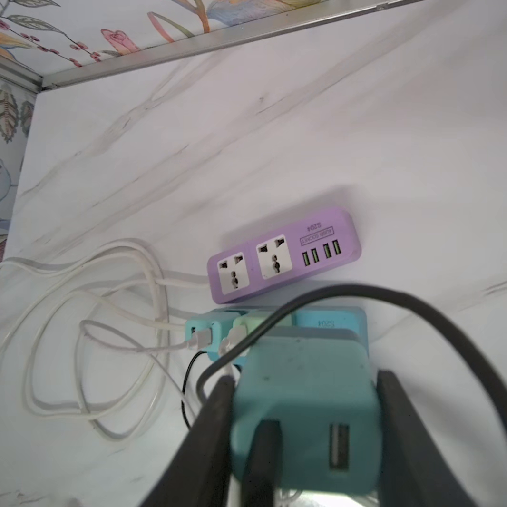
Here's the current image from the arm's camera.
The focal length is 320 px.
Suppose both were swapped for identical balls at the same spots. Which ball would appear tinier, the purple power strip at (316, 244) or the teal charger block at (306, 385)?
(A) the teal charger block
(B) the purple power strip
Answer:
(B)
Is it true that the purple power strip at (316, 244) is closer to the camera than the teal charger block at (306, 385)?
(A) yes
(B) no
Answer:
(B)
